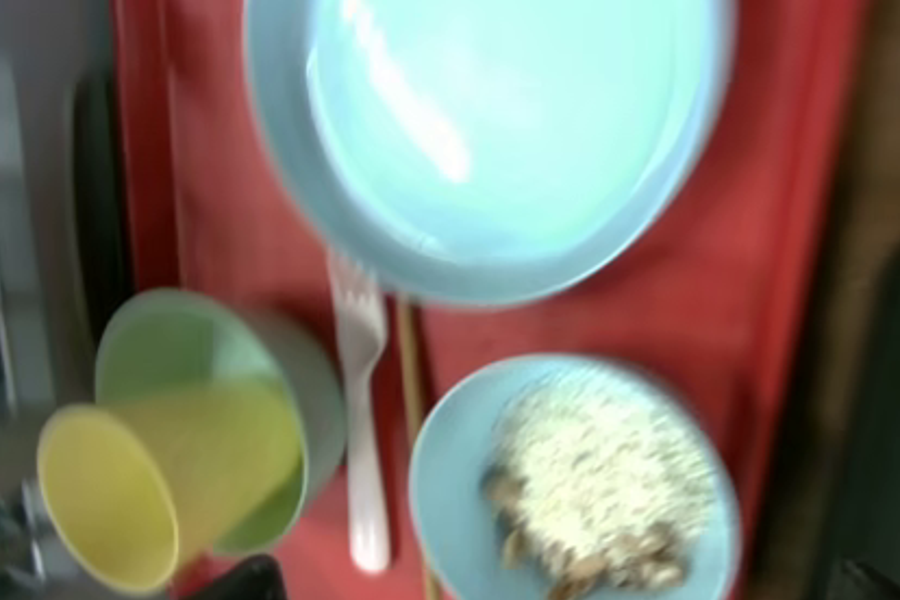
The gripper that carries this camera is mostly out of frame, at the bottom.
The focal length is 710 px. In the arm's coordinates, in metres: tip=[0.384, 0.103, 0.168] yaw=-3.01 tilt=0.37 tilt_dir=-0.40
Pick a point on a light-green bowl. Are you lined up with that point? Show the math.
Light-green bowl: pixel (181, 342)
Spot straight below the gripper: (711, 320)
Error right in the picture ≈ -0.232 m
Error up in the picture ≈ -0.024 m
Picture right, in the arm's axes = (cos(yaw), sin(yaw)) = (cos(-3.01), sin(-3.01)) = (-0.991, -0.131)
Picture up, in the arm's axes = (-sin(yaw), cos(yaw)) = (0.131, -0.991)
Move = error right * picture right + error up * picture up = -0.232 * (-0.991, -0.131) + (-0.024) * (0.131, -0.991) = (0.227, 0.054) m
Target = tip + move = (0.384, 0.103) + (0.227, 0.054) = (0.611, 0.157) m
Length of the move = sqrt(0.227^2 + 0.054^2) = 0.233 m
Lined up (within 0.02 m)? 0.233 >= 0.02, so no
